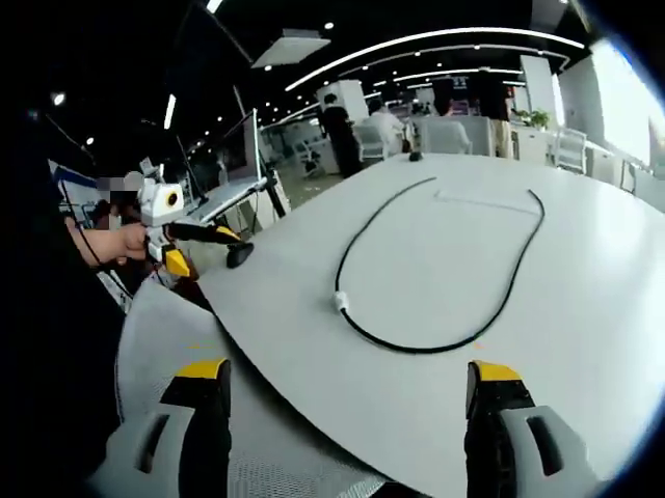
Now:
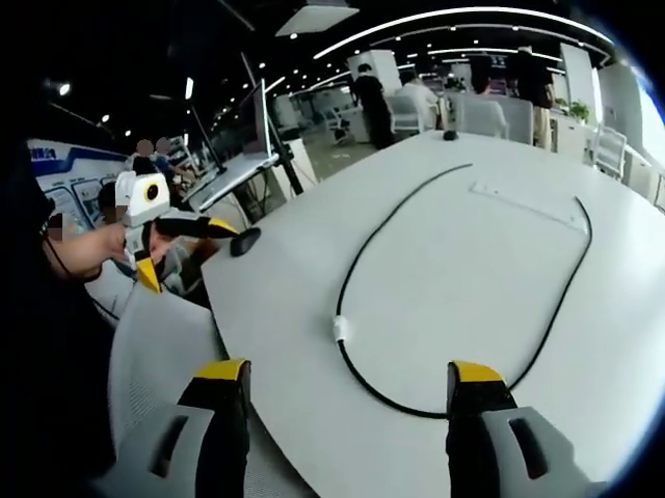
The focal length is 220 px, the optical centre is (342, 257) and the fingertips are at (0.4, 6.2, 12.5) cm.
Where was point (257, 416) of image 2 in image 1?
[268, 383]
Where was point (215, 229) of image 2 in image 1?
[222, 236]
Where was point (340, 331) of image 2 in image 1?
[342, 302]
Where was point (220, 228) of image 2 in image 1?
[226, 235]
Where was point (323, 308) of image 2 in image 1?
[322, 292]
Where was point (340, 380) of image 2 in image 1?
[344, 340]
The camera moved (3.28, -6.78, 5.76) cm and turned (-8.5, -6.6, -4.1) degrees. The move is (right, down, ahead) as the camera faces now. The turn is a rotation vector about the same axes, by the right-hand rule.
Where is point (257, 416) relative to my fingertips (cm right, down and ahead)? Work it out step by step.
In image 1: (268, 383)
Lens distortion: too large to triangulate
Depth by eye ≈ 21.0 cm
Right of the camera ≈ -10.8 cm
Down from the camera ≈ 20.2 cm
Offset = (right, down, depth) − fingertips = (-10.8, 20.2, 21.0) − (0.4, 6.2, 12.5) = (-11.2, 14.0, 8.5) cm
Would the fingertips close on that exact spot? no
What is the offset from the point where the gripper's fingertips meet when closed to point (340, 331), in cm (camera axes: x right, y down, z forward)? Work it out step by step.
In image 1: (342, 302)
Lens distortion: small
Without the rotation = (342, 302) rotated by (8.5, 6.6, 4.1) degrees = (365, 270)
Parallax in y = 270 − 331 = -61 px
Pixels from centre = 270 − 257 = 13 px
Depth = (focal length × move down − pixels from centre × move ahead) ÷ parallax = (220 × (-6.78) − 13 × 5.76) ÷ (-61) = (-1491.6 − 74.88) ÷ (-61) = -1566.48 ÷ (-61) = 25.7 cm
Right of the camera ≈ -0.2 cm
Down from the camera ≈ 9.0 cm
Offset = (right, down, depth) − fingertips = (-0.2, 9.0, 25.7) − (0.4, 6.2, 12.5) = (-0.6, 2.8, 13.2) cm
Would the fingertips close on that exact spot? no
